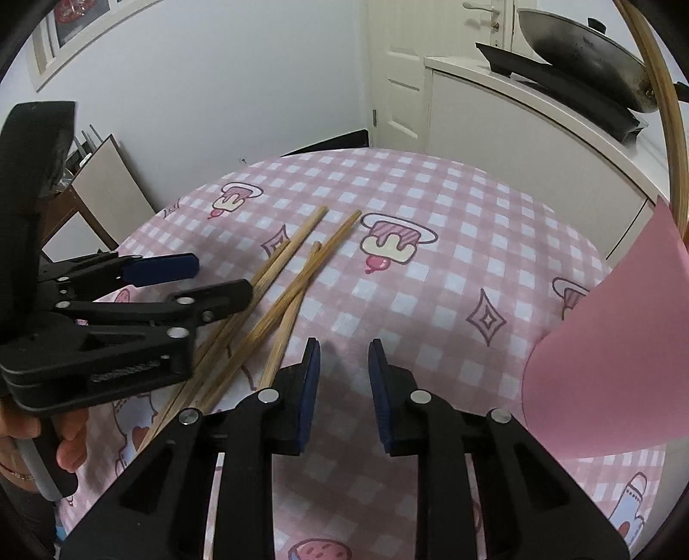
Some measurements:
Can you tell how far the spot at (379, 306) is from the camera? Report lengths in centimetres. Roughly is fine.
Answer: 15
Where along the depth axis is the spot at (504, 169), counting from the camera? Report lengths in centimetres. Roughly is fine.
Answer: 31
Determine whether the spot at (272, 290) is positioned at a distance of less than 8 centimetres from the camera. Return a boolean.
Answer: False
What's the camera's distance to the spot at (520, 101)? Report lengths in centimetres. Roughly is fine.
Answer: 22
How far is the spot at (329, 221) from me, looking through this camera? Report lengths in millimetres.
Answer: 188
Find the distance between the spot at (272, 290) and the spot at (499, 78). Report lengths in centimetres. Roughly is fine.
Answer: 40
